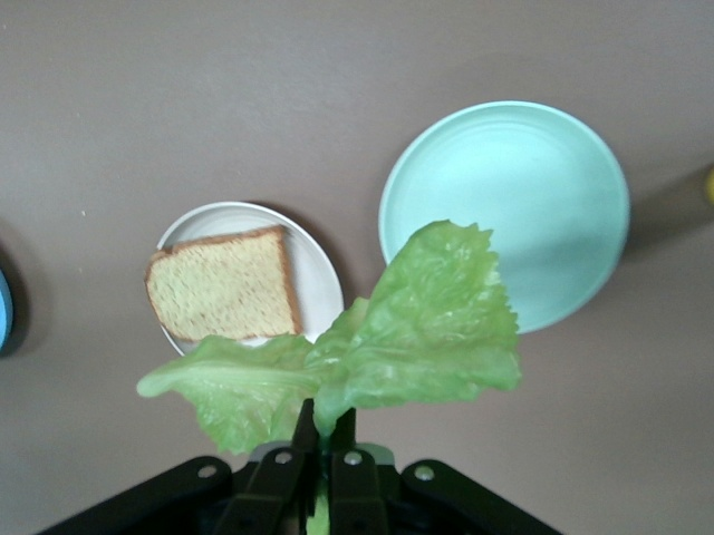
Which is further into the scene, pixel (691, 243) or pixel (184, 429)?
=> pixel (184, 429)
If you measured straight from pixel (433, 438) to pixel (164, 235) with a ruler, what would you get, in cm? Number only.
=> 34.9
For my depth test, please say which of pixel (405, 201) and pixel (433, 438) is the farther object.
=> pixel (433, 438)
